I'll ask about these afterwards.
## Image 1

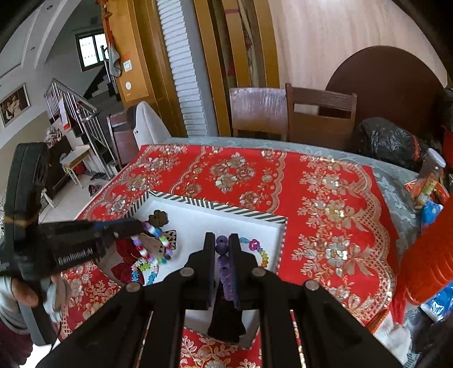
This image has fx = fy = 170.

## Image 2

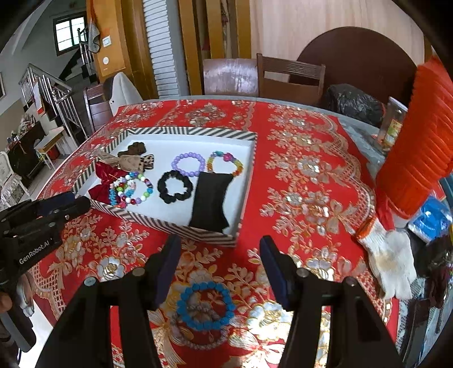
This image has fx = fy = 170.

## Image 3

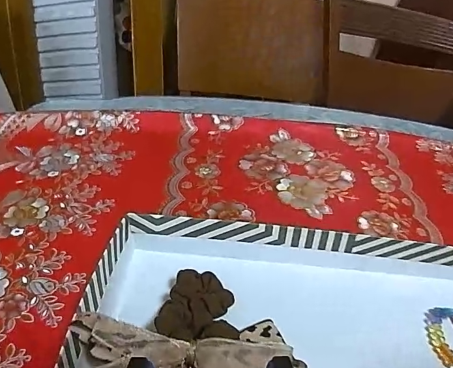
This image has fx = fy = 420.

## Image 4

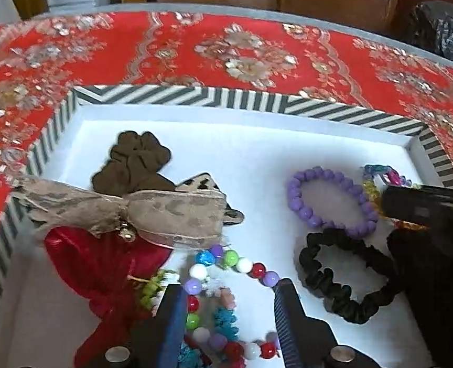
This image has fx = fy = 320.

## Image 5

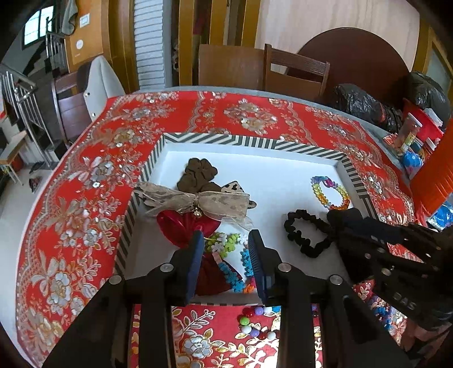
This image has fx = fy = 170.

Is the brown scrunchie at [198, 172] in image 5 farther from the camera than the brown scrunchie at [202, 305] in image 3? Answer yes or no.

no

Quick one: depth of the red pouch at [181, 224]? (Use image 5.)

about 6.2 inches

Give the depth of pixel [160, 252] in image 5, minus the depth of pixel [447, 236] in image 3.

-8.3 inches

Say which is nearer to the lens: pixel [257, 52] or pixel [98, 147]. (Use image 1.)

pixel [257, 52]

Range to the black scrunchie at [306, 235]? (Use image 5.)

about 7.9 inches

